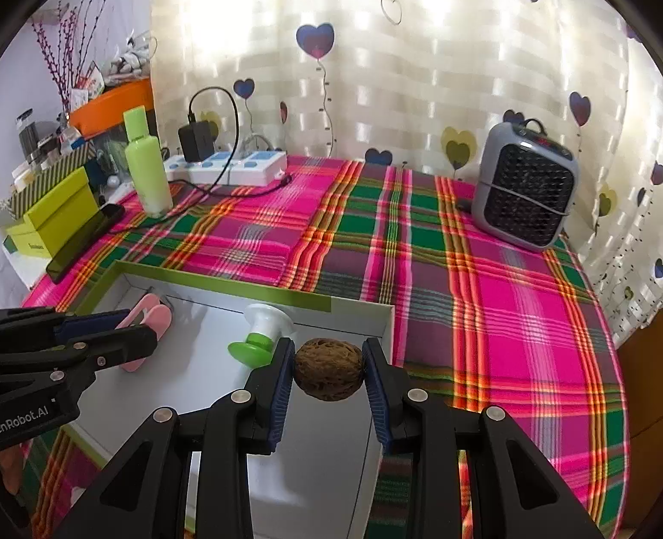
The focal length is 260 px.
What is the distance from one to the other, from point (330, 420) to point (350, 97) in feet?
1.40

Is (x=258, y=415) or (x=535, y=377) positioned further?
(x=535, y=377)

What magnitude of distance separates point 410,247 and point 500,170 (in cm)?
12.8

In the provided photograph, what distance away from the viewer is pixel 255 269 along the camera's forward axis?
0.731 ft

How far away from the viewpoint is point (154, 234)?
0.881ft

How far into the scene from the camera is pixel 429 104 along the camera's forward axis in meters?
0.34

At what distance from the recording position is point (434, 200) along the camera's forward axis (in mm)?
318

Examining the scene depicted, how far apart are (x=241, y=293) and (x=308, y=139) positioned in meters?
0.36

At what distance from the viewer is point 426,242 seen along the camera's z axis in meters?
0.25

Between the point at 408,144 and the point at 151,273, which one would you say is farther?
the point at 408,144

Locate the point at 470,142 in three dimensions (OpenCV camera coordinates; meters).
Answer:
(0.229, -0.210, 0.354)

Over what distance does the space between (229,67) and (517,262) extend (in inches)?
22.09

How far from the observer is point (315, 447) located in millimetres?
121

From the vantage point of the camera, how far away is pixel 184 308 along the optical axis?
188mm

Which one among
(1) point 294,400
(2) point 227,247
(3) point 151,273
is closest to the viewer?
(1) point 294,400

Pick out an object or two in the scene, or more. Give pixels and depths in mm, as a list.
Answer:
- pink plastic hook [149,320]: 119 mm
- brown wrinkled walnut [328,368]: 99 mm
- green-and-white suction knob [260,332]: 146 mm

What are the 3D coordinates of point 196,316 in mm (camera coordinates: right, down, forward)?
(-105, 36, 183)

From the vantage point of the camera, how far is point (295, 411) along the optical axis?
0.14 meters
